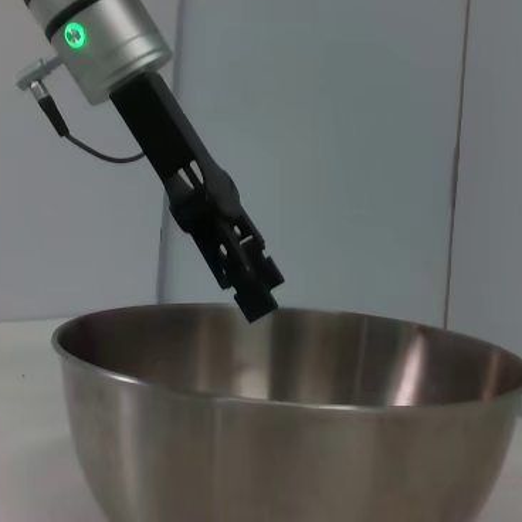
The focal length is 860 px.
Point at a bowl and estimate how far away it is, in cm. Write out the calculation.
Position in the image: (295, 416)
Opposite edges: (68, 413), (517, 413)
Size in pixels = 517 - 68 = 449 px
Real size: about 18.3 cm
Depth = focal length * real size / size in pixels = 860 * 18.3 / 449 = 35.1 cm
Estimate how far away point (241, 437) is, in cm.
32.8
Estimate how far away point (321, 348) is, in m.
0.524
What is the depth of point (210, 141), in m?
0.976
